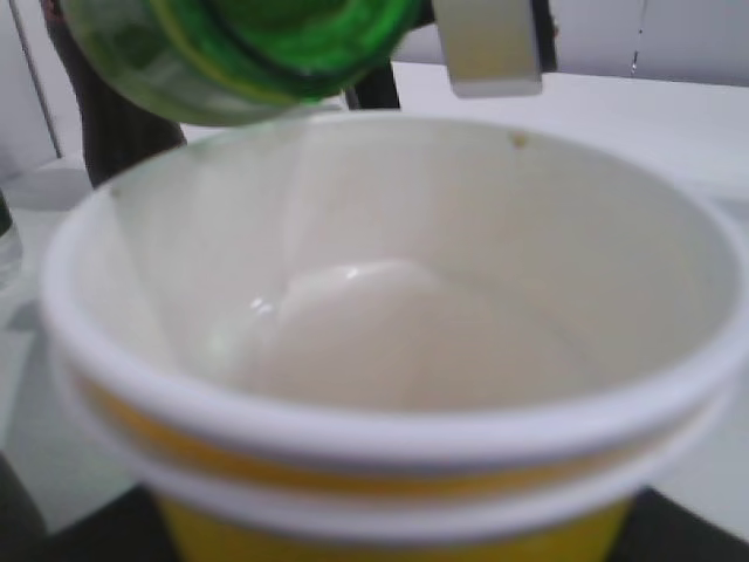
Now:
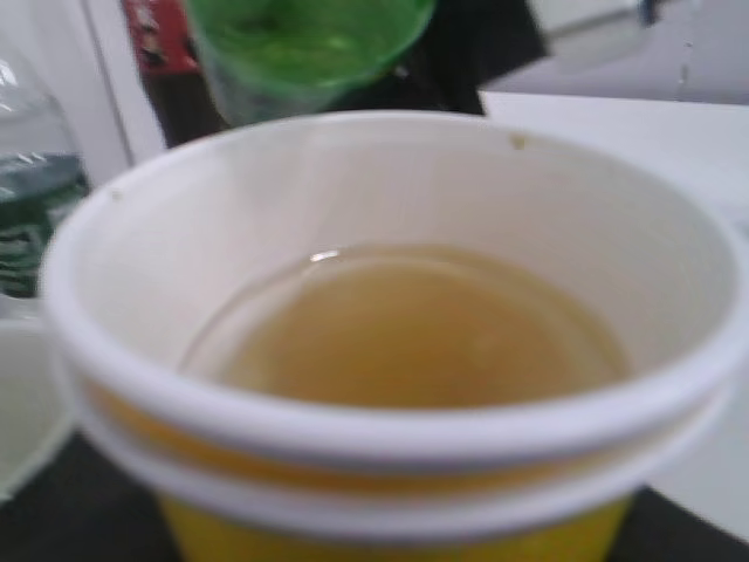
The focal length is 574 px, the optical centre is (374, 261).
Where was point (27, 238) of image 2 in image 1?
out of view
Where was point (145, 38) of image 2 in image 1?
out of view
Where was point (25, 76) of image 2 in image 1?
out of view
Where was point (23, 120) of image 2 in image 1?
out of view
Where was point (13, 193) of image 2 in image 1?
out of view
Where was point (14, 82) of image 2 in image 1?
out of view
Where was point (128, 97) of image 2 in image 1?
[44, 54]
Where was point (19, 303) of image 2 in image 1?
out of view
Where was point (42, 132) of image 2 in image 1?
out of view
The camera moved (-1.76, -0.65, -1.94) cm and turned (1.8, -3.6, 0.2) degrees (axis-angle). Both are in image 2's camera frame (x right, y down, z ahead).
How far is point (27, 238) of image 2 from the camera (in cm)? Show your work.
Same point in image 1: out of view, so can't triangulate
Depth ≈ 29.0 cm
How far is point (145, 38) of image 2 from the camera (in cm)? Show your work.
Same point in image 1: out of view, so can't triangulate
Depth ≈ 33.6 cm
